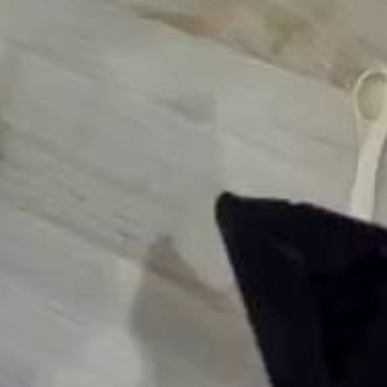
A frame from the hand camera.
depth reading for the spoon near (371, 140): 0.425 meters
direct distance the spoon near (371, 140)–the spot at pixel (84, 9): 0.181 meters
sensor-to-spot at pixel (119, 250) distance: 0.441 meters
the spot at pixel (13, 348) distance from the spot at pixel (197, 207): 0.139 meters
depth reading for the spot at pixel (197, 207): 0.437 meters
